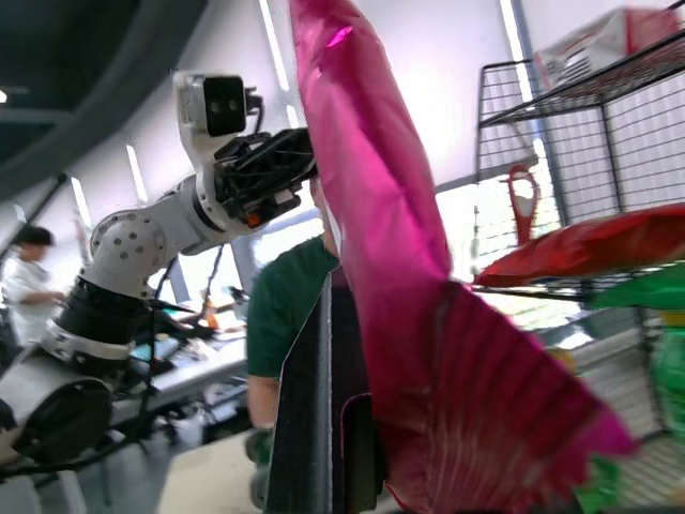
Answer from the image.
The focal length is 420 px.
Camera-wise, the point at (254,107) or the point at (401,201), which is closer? I'd say the point at (401,201).
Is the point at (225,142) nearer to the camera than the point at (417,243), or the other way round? The closer one is the point at (417,243).
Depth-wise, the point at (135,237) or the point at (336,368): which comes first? The point at (336,368), I think.
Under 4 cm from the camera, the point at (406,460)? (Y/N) N
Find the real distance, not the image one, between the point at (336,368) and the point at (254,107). 31.7 cm or so.
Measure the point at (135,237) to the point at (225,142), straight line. It comes to 9.9 cm.
